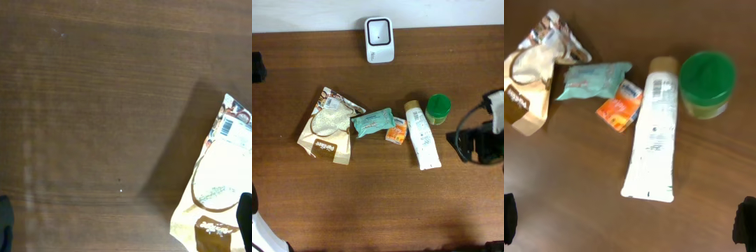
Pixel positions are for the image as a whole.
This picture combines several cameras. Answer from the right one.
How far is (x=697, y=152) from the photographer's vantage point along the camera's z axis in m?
0.34

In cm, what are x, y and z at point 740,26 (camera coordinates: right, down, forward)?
(18.1, -16.4, 37.7)

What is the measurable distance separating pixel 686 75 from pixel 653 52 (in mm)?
141

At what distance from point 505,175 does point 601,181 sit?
0.20 m

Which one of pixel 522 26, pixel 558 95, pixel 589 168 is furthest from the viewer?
pixel 522 26

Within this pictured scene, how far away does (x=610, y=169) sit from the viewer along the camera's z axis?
1.226 ft

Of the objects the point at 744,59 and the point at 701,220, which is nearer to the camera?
the point at 701,220

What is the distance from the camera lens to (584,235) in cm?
35.6

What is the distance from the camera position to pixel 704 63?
28.6cm

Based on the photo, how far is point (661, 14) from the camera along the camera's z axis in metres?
0.43

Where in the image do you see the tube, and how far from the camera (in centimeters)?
(654,129), 32.9 centimeters

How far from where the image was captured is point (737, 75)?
358 millimetres

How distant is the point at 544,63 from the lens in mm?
430

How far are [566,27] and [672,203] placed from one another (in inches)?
15.47

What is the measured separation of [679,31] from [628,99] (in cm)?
16.0

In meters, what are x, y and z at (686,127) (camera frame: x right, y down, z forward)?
(0.087, 0.002, 0.357)

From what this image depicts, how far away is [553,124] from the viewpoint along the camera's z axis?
0.43 m

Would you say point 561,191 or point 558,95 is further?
point 558,95

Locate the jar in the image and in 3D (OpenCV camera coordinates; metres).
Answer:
(707, 82), at (0.094, -0.053, 0.280)
